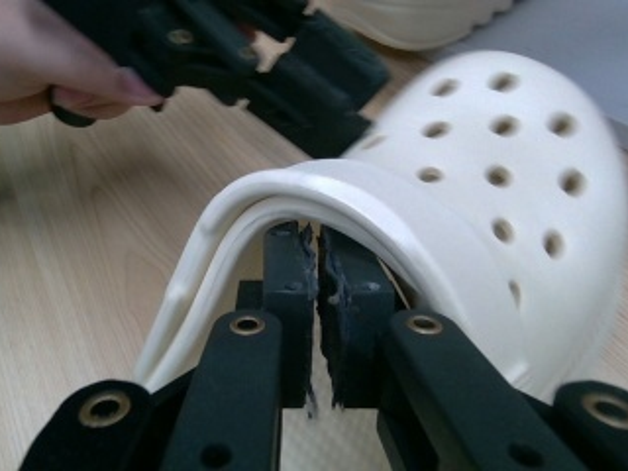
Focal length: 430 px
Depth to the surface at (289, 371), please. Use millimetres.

About 81 mm from the camera.

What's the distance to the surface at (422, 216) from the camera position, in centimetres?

Somewhere near 9.3 cm.

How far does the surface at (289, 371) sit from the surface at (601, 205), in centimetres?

That's roughly 9.4 cm.

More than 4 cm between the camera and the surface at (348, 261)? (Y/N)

Y

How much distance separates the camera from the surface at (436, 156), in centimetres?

Depth: 13.1 cm.

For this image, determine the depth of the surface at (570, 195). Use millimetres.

About 118 mm from the camera.

